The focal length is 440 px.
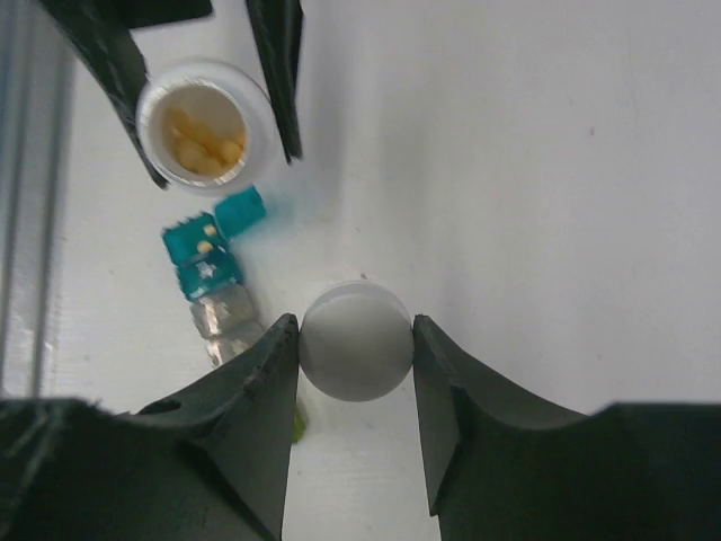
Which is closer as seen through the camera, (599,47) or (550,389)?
(550,389)

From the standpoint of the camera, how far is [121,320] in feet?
1.06

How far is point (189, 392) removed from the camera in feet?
0.27

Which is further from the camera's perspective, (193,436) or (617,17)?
(617,17)

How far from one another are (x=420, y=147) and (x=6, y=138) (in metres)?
0.33

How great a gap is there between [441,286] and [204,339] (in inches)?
6.92

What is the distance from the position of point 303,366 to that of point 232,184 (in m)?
0.07

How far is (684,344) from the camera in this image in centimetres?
30.9

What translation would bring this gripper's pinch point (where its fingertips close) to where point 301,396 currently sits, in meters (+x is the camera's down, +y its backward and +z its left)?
(0.070, -0.164, 0.042)

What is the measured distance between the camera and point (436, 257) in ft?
1.06

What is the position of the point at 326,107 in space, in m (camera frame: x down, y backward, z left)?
(-0.128, -0.338, 0.028)

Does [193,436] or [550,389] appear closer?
[193,436]

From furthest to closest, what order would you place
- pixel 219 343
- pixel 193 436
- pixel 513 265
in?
pixel 513 265
pixel 219 343
pixel 193 436

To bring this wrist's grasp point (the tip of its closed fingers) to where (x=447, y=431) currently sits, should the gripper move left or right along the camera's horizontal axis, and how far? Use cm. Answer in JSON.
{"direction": "right", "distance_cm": 1.9}

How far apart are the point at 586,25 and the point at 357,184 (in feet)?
0.72

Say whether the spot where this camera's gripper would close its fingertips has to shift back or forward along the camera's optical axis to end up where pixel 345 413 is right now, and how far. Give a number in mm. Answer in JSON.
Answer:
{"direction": "forward", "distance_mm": 161}

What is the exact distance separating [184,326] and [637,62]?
0.40 metres

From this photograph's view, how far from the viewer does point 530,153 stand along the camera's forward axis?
0.33 metres

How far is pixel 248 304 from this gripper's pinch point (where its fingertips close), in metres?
0.17

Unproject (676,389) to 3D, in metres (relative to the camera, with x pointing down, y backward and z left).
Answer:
(0.082, -0.306, -0.221)

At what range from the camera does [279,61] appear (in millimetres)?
173

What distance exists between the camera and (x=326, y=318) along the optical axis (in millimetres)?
140

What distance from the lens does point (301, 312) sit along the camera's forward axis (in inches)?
12.61

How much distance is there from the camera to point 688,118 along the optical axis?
0.33 m

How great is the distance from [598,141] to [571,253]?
89 millimetres

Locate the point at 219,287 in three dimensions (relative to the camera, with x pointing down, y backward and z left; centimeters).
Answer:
(1.0, -30.0, 9.8)

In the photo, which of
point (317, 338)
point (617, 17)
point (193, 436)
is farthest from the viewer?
point (617, 17)
